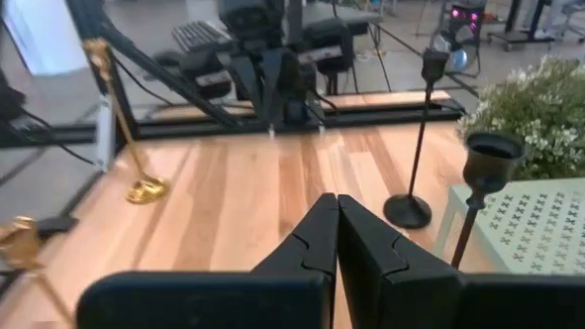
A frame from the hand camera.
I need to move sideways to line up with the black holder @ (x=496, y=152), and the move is 3.9 inches right.
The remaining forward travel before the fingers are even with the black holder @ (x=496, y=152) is 3.0 inches.
